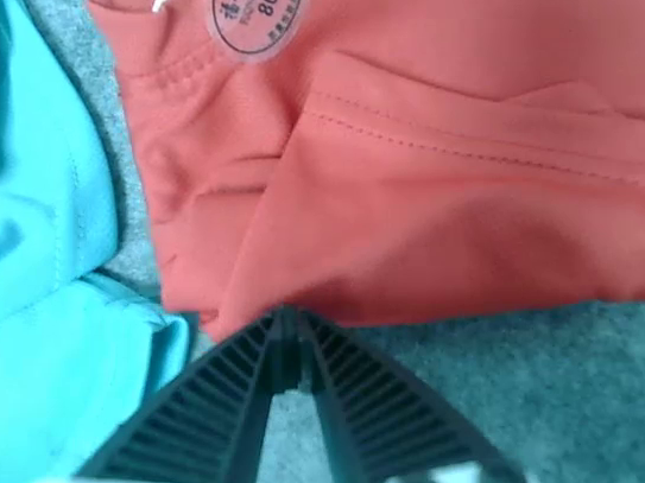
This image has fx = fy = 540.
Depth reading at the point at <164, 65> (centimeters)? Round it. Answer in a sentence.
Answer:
From the viewpoint of this photo, the point at <164, 65> is 15cm away.
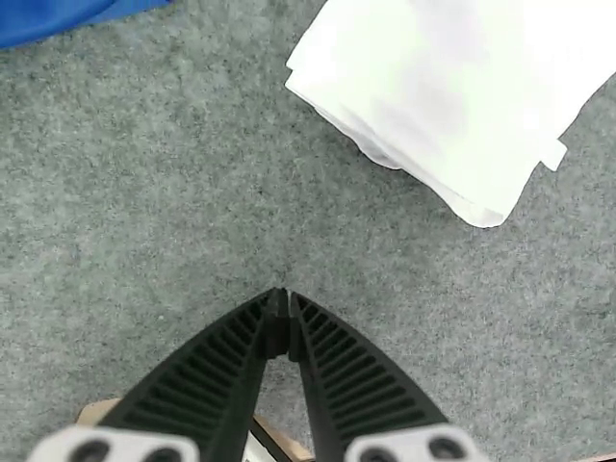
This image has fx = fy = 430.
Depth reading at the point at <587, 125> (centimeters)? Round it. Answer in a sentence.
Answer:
From the viewpoint of this photo, the point at <587, 125> is 25cm away.
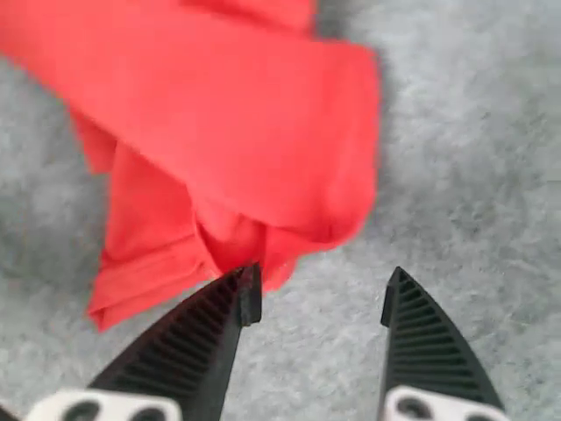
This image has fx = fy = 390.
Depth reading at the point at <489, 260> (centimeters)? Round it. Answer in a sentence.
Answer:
From the viewpoint of this photo, the point at <489, 260> is 20cm away.
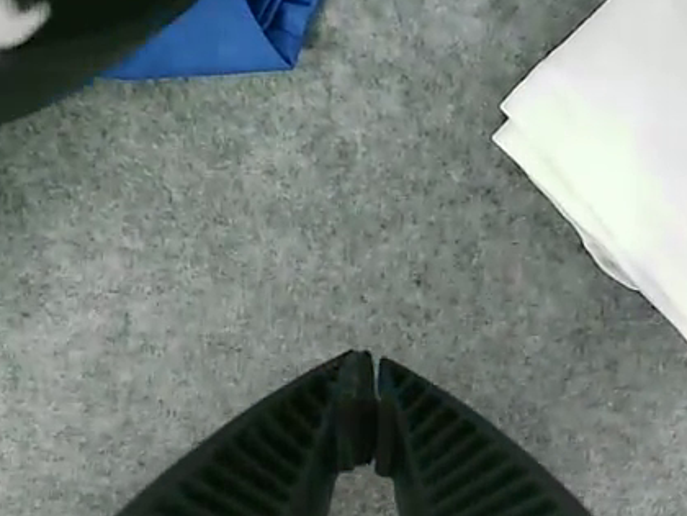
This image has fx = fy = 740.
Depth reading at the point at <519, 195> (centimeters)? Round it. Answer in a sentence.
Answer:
From the viewpoint of this photo, the point at <519, 195> is 25cm away.
